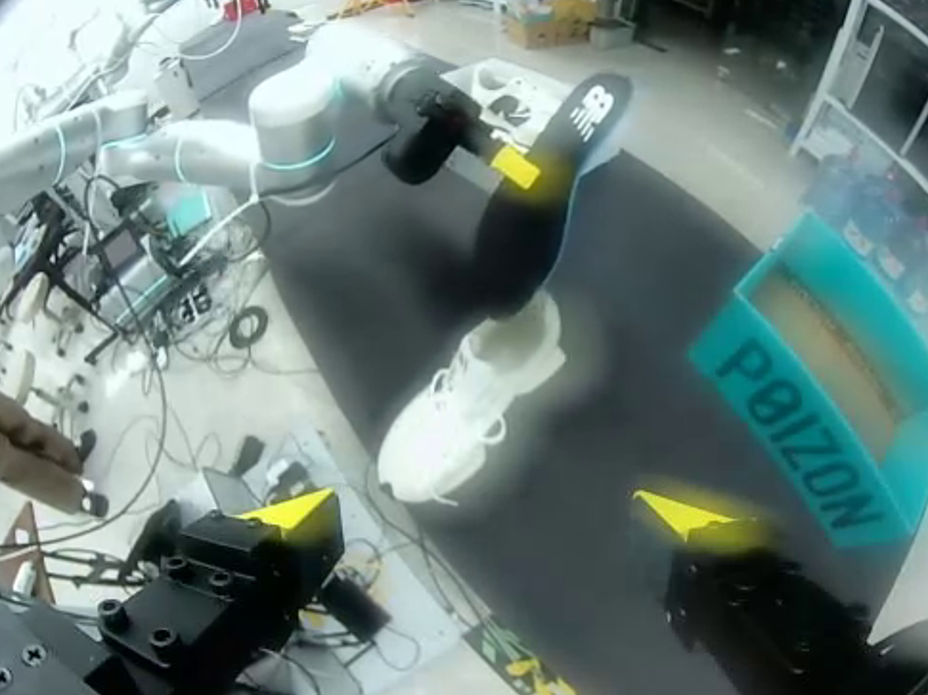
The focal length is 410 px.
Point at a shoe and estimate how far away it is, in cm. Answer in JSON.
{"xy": [437, 443], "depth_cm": 40.9}
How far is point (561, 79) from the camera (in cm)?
237.1
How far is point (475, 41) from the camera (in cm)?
274.8
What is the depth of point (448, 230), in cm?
63.6
